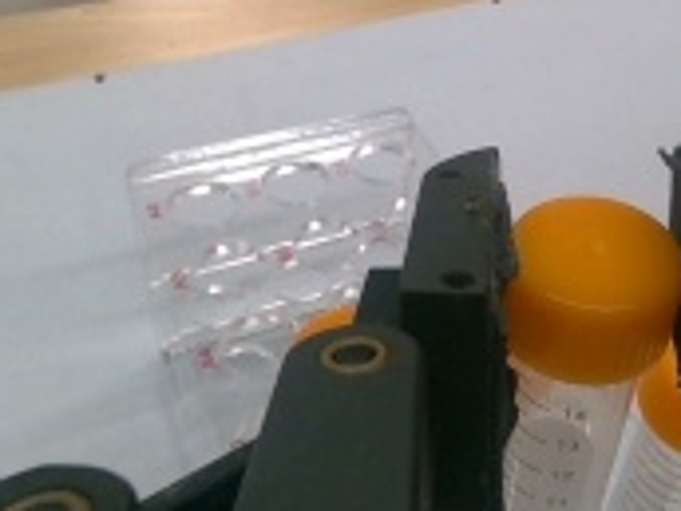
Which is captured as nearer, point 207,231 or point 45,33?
point 207,231

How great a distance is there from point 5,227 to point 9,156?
40 millimetres

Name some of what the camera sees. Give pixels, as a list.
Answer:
- clear tube [556,477]

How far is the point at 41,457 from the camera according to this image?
256 millimetres

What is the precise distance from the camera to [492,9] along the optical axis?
0.438 meters

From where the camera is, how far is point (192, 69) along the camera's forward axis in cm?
39.5

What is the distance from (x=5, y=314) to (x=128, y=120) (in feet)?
0.346

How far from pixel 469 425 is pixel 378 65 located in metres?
0.333

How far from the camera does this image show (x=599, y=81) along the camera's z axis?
390mm

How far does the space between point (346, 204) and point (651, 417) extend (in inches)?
5.01

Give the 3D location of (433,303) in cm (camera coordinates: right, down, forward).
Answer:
(0.9, 0.4, 7.8)

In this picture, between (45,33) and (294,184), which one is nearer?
(294,184)

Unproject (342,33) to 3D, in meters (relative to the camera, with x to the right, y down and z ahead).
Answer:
(0.002, -0.108, 0.418)

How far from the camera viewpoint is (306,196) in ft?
0.740

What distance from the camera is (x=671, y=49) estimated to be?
0.412 metres

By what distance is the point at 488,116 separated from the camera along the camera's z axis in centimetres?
36.9

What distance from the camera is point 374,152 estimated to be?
0.238 meters
